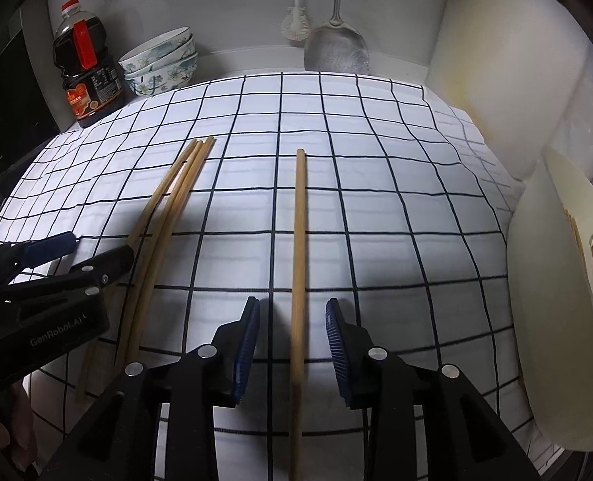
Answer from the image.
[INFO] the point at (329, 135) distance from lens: 0.216 m
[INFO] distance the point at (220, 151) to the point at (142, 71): 0.207 m
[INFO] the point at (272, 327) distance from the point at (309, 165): 0.130 m
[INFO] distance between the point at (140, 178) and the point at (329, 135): 0.181 m
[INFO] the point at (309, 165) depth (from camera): 0.192 m
